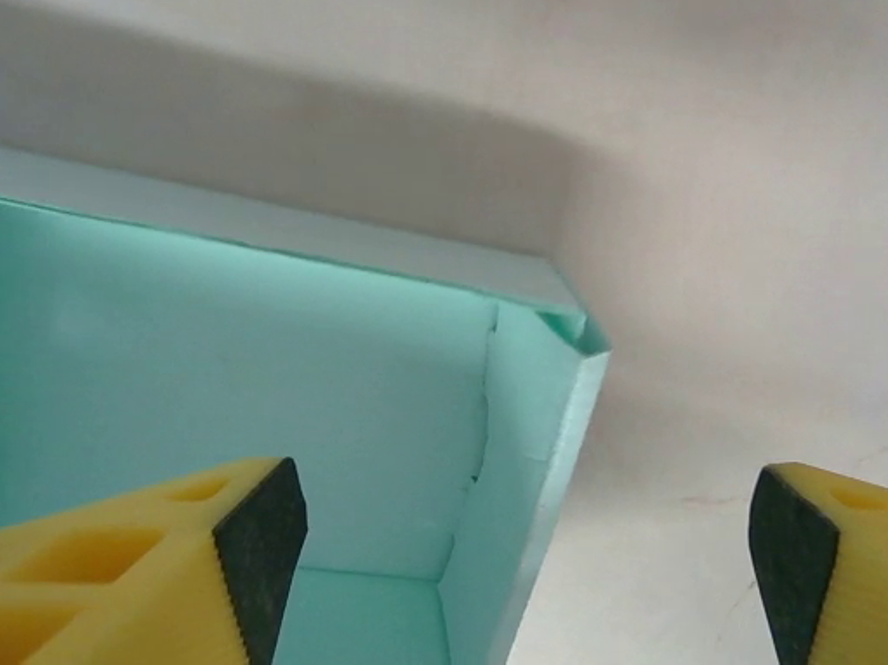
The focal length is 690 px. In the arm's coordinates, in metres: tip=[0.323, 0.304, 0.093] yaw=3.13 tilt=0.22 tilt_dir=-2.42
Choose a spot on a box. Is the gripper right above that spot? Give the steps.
Box: at (164, 330)
Where the gripper would land: (474, 292)
Error right in the image ≈ -0.071 m
Error up in the image ≈ -0.006 m
Image right, in the arm's axes = (cos(yaw), sin(yaw)) = (cos(3.13), sin(3.13)) = (-1.000, 0.012)
Image up, in the arm's axes = (-sin(yaw), cos(yaw)) = (-0.012, -1.000)
Move = error right × image right + error up × image up = -0.071 × (-1.000, 0.012) + (-0.006) × (-0.012, -1.000) = (0.071, 0.005) m
Target = tip + move = (0.323, 0.304) + (0.071, 0.005) = (0.394, 0.309) m
Distance to move = √(0.071² + 0.005²) = 0.071 m
Lined up (within 0.02 m)? 0.071 ≥ 0.02, so no
